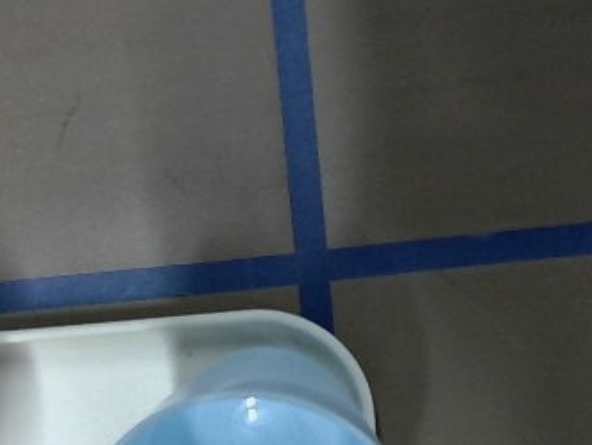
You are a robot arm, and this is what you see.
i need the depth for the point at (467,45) approximately 25.0 centimeters
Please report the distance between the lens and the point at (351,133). approximately 25.3 centimeters
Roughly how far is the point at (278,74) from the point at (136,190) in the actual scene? approximately 5.5 centimeters
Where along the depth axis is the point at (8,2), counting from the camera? approximately 25.1 centimeters
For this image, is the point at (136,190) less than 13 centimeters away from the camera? no
